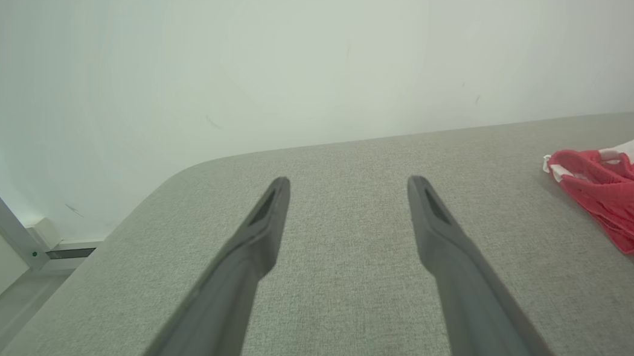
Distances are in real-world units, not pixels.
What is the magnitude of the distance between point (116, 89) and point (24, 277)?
1.967 feet

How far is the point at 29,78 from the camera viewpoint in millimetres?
687

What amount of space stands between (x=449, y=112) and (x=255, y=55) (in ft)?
1.412

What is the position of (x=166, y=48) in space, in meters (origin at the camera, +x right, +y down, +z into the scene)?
(-0.307, -0.267, 0.626)

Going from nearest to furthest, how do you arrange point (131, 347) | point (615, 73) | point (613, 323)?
1. point (613, 323)
2. point (131, 347)
3. point (615, 73)

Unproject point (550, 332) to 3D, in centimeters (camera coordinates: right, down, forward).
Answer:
(15.6, 10.4, 17.8)

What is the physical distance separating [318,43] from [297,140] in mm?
215

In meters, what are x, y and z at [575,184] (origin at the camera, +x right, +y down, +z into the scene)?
(0.243, 0.006, 0.250)

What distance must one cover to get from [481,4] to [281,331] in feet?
2.093

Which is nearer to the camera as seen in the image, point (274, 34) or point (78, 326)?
point (78, 326)

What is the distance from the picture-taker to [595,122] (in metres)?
0.412

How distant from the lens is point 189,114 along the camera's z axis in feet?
2.250

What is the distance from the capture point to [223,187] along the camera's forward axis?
1.413 feet

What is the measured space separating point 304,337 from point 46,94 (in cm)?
83.7

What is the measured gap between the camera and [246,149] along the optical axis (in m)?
0.711

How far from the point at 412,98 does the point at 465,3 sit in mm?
201

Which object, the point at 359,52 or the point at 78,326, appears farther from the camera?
the point at 359,52

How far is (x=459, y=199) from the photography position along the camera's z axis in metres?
0.296

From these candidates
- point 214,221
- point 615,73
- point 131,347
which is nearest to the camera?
point 131,347

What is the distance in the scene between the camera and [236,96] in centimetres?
65.6

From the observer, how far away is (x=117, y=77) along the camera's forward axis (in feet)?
2.182

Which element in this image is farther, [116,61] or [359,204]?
[116,61]

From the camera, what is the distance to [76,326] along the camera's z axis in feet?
0.885
